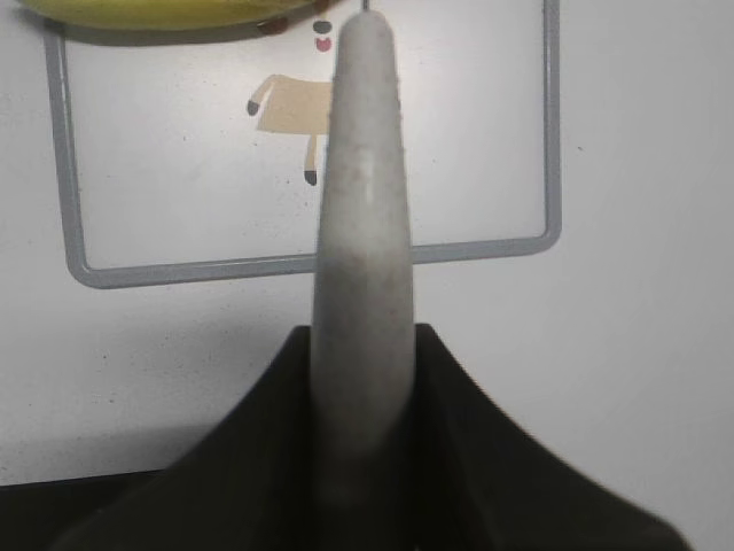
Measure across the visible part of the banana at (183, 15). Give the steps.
Real size ≈ 8.7 cm
Edges: (43, 15), (274, 15)
Apparent size = 274 - 43 = 231 px
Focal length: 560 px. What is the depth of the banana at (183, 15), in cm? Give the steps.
Depth = focal length × real size / apparent size = 560 × 8.7 / 231 = 21.1 cm
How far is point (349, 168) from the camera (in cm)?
9.5
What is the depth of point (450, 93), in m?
0.254
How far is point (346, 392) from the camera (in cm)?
9.0
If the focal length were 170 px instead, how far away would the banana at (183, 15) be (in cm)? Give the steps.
Depth = focal length × real size / apparent size = 170 × 8.7 / 231 = 6.4 cm
